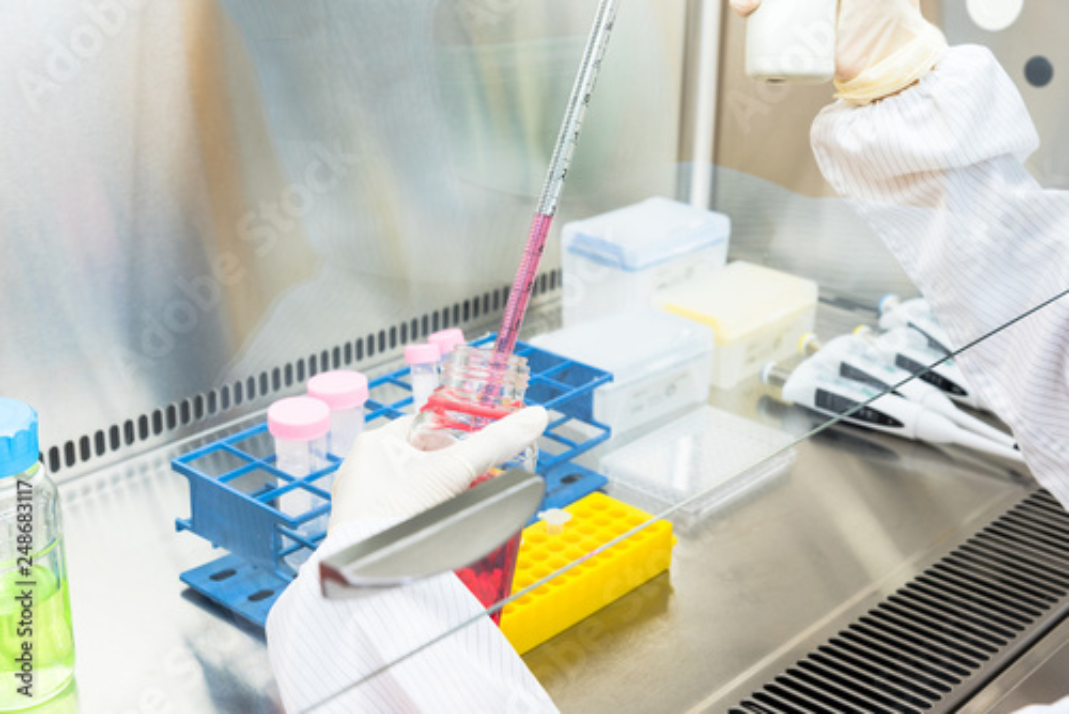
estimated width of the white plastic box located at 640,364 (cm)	10.3
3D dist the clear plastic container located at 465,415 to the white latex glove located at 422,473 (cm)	8.2
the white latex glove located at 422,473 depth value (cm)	83.2
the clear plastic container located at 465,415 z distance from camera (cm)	90.9
